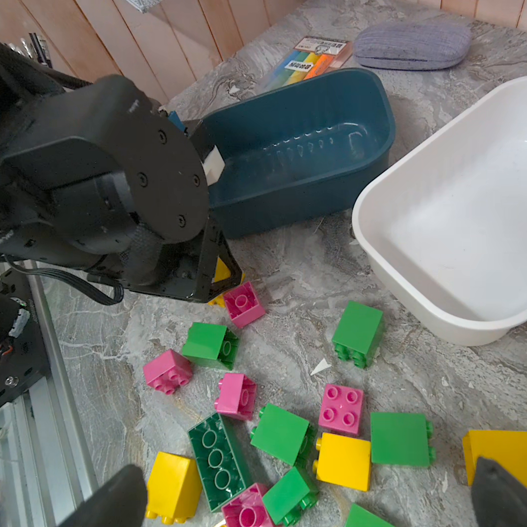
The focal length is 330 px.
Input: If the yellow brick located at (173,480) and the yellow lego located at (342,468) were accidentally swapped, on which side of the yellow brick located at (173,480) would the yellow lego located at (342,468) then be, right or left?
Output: left
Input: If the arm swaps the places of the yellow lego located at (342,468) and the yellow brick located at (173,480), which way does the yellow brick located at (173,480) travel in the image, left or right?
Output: right
